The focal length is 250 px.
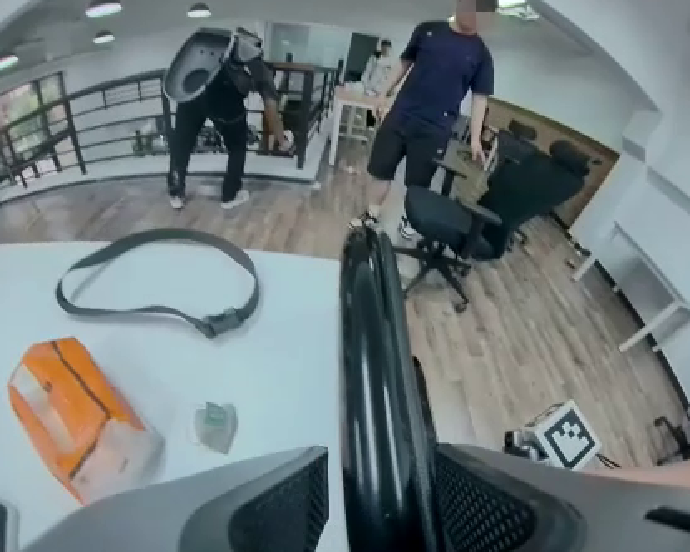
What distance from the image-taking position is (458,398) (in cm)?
100.6

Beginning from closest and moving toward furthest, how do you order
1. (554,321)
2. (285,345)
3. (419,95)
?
(285,345)
(419,95)
(554,321)

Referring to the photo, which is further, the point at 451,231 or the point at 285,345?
the point at 451,231

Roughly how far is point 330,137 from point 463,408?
147.02 inches

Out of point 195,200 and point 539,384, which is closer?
point 539,384

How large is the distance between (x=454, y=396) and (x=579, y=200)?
3.855m

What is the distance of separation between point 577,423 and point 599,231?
3.845 m

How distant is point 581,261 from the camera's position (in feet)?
7.837

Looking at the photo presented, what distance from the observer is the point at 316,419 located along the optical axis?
0.229 meters

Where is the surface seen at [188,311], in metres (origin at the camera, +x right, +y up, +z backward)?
(-0.196, -0.038, -0.293)

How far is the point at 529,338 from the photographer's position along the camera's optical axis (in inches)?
52.84

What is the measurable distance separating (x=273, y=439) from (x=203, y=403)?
81mm

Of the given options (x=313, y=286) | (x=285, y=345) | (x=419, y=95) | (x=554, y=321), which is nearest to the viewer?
(x=285, y=345)

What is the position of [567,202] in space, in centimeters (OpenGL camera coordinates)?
(334.4, 132.8, -299.8)

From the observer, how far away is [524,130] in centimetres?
213.6

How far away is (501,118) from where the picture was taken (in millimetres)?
4396

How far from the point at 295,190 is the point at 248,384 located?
226.3 centimetres

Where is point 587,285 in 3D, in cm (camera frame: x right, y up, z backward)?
(264.3, 2.8, -201.7)

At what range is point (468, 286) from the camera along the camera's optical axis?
1632 mm

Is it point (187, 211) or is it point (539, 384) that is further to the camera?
point (187, 211)

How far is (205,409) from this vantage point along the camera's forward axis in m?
0.214

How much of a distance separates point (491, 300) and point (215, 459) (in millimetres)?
1793

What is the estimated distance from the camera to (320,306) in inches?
13.26
